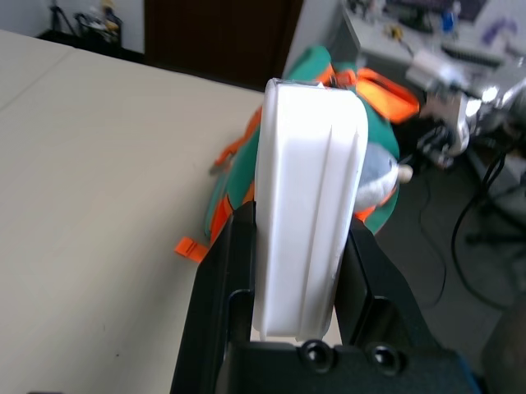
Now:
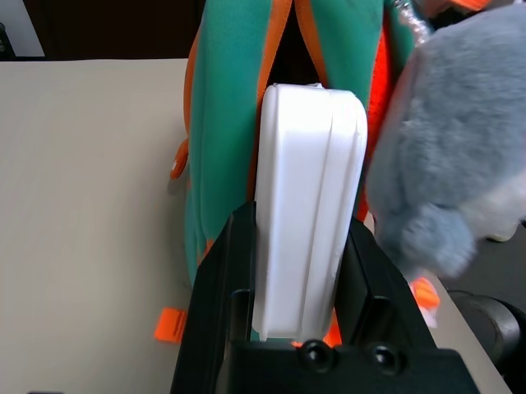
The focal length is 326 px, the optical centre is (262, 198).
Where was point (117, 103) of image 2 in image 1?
[193, 107]
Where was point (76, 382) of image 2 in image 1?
[123, 260]
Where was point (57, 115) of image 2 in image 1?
[152, 105]
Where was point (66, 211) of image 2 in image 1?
[142, 167]
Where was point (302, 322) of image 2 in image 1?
moved
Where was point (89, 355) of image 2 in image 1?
[133, 250]
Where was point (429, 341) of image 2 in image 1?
on the gripper
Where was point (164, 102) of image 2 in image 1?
[226, 116]
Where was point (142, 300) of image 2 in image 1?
[172, 232]
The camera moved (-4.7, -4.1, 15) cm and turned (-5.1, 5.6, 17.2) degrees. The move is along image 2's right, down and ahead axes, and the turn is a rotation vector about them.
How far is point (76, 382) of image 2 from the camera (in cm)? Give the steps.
Match in image 1: (123, 260)
Lens distortion: small
With the camera's turn undone = (123, 260) rotated by (5.1, -5.6, -17.2) degrees = (108, 277)
Disparity in y = 277 - 382 = -105 px
Pixels from centre = 277 - 198 = 79 px
Depth = (focal length * move down - pixels from centre * move ahead) / disparity = (326 * (-4.1) - 79 * 15) / (-105) = (-1336.6 - 1185) / (-105) = -2521.6 / (-105) = 24.0 cm
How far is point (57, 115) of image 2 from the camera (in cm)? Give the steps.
Match in image 1: (152, 105)
Lens distortion: small
With the camera's turn undone = (152, 105) rotated by (5.1, -5.6, -17.2) degrees = (83, 113)
Disparity in x = 83 - 57 = 26 px
Pixels from centre = 83 - 262 = -179 px
Depth = (focal length * move right - pixels from centre * move ahead) / disparity = (326 * (-4.7) - (-179) * 15) / 26 = (-1532.2 - (-2685)) / 26 = 1152.8 / 26 = 44.3 cm
